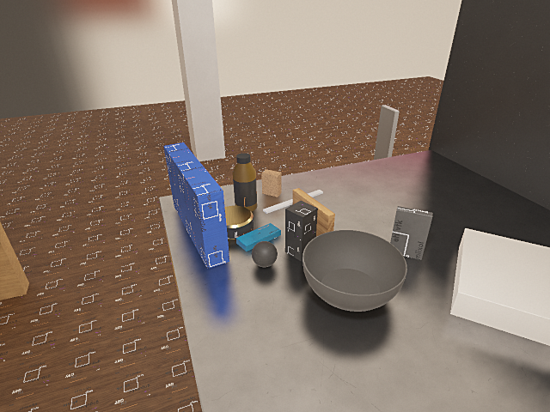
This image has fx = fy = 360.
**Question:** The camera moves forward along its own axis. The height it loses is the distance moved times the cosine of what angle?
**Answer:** 59 degrees

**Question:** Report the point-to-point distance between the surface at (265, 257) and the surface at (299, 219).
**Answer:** 9 cm

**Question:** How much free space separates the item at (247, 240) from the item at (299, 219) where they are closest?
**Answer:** 4 cm

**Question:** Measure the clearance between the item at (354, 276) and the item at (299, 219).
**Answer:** 3 cm

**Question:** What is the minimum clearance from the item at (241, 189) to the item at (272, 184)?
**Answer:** 5 cm

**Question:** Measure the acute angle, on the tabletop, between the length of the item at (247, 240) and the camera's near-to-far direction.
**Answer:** 52 degrees

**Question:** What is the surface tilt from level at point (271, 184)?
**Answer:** 90 degrees

